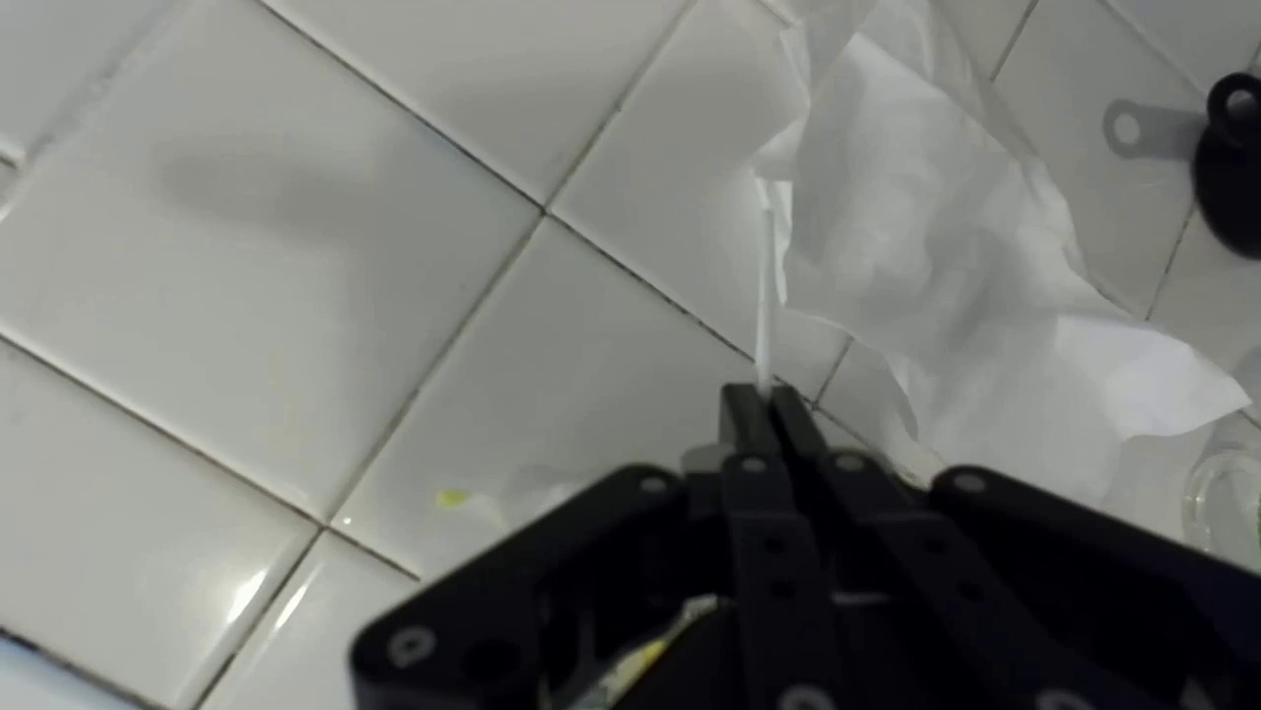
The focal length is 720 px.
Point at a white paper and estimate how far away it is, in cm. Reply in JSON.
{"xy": [926, 235], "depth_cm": 25.0}
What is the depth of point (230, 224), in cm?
19.6
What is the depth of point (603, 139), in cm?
23.1
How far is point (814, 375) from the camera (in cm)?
24.6
